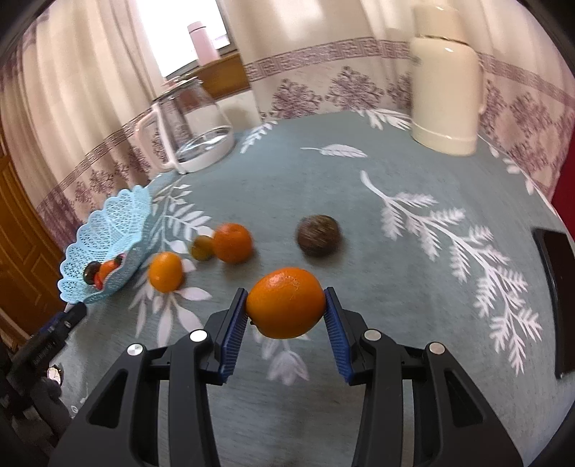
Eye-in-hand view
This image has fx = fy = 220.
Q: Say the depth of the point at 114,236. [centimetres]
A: 30.6 centimeters
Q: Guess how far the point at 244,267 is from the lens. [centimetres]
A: 20.7 centimeters
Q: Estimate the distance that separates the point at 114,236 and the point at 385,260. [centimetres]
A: 40.9 centimeters
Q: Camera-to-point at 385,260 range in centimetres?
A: 17.0 centimeters
